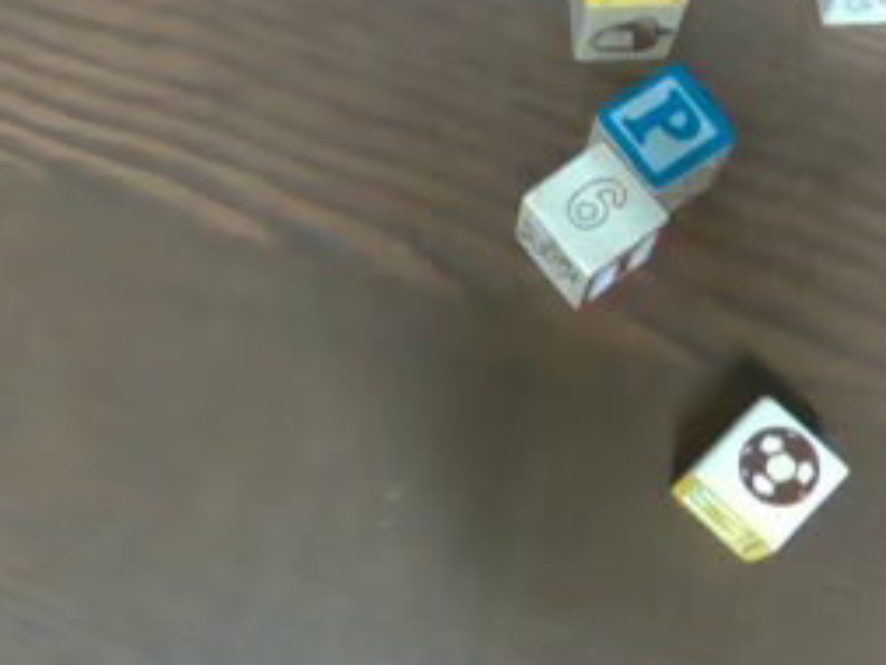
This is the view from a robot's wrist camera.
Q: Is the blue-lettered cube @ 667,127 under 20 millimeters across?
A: no
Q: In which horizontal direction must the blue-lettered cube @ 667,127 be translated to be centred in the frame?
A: left
